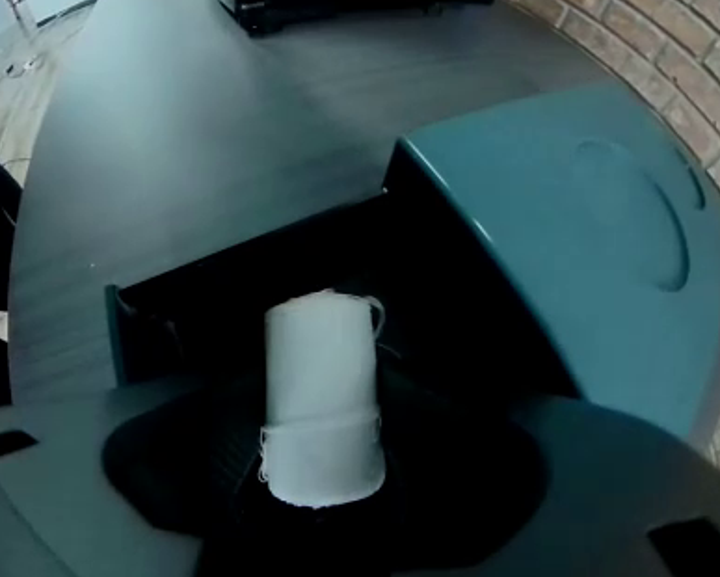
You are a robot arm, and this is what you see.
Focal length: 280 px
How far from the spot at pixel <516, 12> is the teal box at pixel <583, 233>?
61.0 cm
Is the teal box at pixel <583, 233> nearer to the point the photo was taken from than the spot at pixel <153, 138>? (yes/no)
yes
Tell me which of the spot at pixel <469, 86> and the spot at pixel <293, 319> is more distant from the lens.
the spot at pixel <469, 86>
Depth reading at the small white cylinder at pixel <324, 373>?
10.1 cm
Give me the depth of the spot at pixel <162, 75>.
18.0 cm
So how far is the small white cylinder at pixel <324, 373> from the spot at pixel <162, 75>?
30.1 cm
